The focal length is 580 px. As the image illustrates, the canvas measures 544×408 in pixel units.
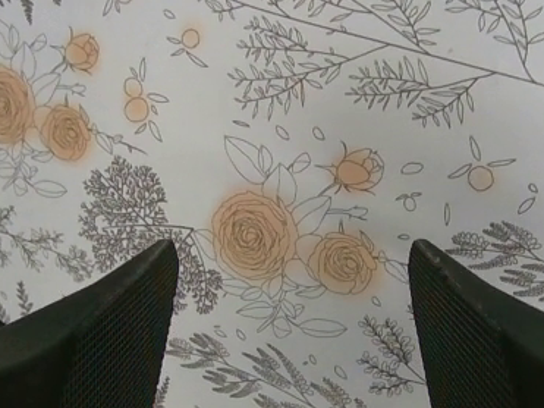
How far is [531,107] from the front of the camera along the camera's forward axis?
7.82 inches

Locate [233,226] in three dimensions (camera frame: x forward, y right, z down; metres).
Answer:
(0.253, -0.016, 0.010)

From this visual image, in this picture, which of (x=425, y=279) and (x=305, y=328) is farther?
(x=305, y=328)

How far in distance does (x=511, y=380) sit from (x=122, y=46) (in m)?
0.226

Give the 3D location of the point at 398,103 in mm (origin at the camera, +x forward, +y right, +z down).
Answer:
(216, 48, -38)

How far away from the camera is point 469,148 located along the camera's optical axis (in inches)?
8.24

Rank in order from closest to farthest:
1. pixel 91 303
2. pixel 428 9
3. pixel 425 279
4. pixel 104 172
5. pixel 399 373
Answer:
pixel 91 303 < pixel 425 279 < pixel 428 9 < pixel 399 373 < pixel 104 172

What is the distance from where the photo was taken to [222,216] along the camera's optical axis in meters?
0.254

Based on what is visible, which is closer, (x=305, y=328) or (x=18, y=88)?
(x=305, y=328)

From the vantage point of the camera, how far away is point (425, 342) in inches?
5.14

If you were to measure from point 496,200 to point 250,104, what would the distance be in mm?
105

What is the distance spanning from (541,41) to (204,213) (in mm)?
152

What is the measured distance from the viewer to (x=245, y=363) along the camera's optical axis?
0.264 m

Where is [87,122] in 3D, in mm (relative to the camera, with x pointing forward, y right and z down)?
(273, -87, -38)

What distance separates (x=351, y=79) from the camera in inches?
8.71

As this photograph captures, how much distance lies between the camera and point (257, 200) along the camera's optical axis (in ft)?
0.809

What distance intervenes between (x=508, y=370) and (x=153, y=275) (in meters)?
0.076

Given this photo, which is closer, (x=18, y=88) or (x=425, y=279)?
(x=425, y=279)

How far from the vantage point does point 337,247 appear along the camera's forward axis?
0.237 metres

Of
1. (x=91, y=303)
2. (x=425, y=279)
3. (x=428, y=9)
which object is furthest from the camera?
(x=428, y=9)

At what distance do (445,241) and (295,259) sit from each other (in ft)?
0.205

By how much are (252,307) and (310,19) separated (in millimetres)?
125

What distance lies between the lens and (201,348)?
0.272m
